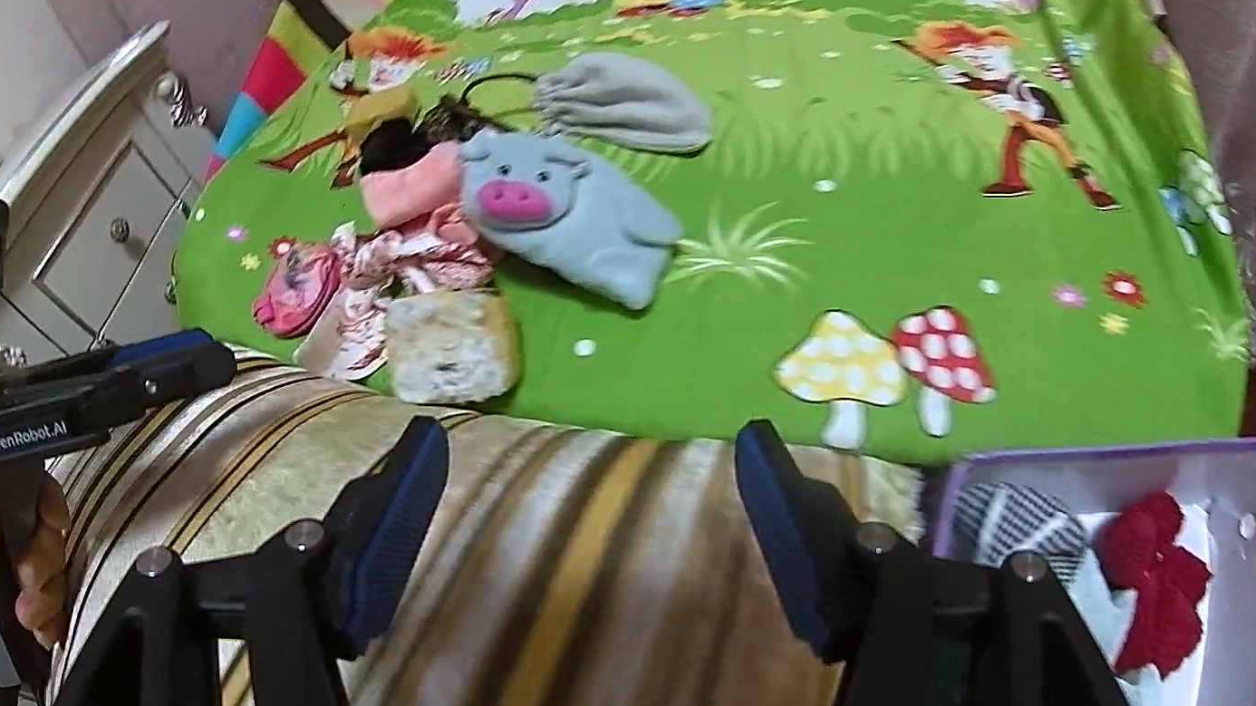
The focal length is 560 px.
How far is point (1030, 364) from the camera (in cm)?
21.6
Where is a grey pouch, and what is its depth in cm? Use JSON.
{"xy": [627, 101], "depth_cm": 38.0}
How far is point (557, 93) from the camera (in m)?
0.391
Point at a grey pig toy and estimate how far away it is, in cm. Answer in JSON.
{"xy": [551, 203], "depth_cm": 28.1}
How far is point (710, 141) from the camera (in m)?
0.369
